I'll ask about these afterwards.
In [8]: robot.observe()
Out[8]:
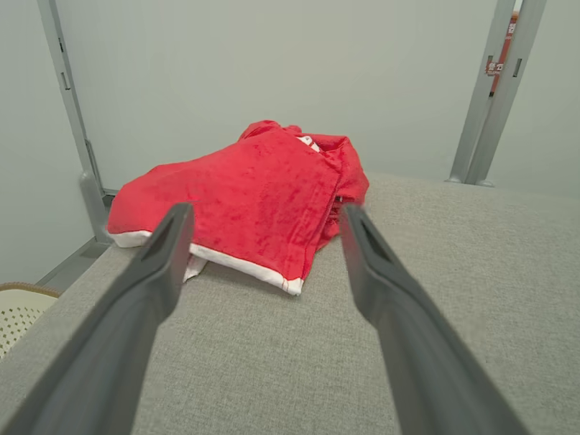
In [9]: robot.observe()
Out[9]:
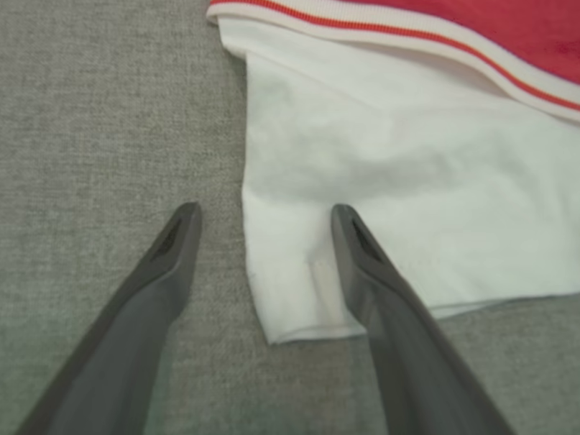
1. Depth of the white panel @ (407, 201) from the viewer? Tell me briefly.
Approximately 107 mm.
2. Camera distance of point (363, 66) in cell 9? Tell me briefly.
122 mm or so.
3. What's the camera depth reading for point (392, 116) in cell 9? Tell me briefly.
Depth: 112 mm.
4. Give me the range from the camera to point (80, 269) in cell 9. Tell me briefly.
83 mm or so.
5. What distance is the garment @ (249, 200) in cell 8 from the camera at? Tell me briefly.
Its depth is about 332 mm.
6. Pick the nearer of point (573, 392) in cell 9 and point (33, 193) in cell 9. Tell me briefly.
I'd say point (33, 193) in cell 9.
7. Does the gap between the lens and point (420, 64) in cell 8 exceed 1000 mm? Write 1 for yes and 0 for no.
0
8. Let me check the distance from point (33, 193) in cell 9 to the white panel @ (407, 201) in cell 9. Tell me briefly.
I get 104 mm.
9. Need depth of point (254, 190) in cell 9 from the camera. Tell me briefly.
Somewhere near 97 mm.
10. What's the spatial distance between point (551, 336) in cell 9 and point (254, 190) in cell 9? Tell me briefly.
About 97 mm.
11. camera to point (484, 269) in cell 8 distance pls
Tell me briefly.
348 mm, roughly.
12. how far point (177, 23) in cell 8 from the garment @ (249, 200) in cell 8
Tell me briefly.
Just about 633 mm.
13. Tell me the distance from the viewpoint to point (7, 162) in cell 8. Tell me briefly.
The depth is 562 mm.
